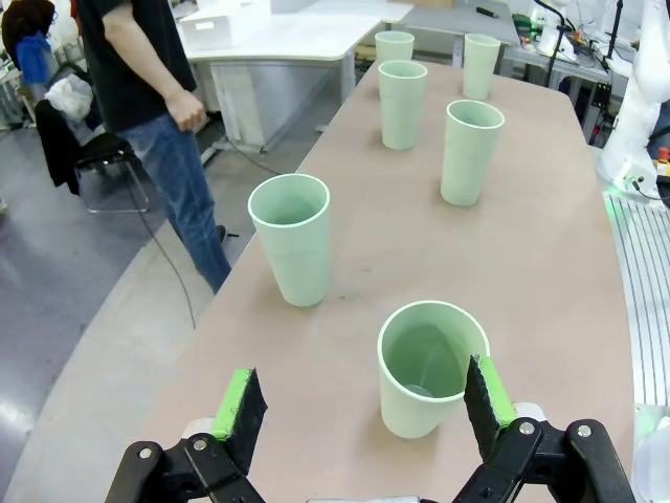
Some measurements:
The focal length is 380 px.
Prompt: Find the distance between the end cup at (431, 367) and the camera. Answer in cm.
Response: 36.9

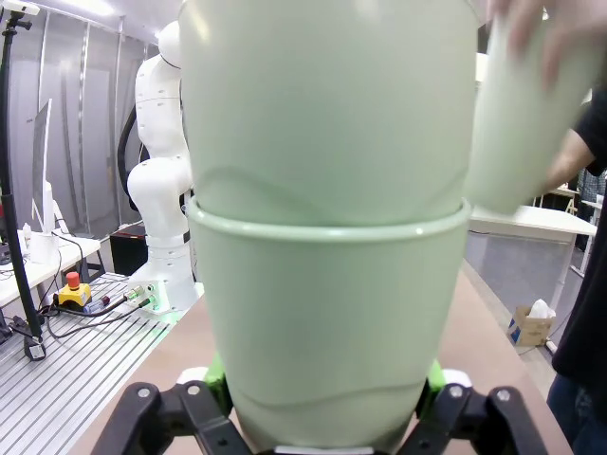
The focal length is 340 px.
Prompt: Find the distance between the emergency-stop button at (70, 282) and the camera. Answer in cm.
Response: 77.8

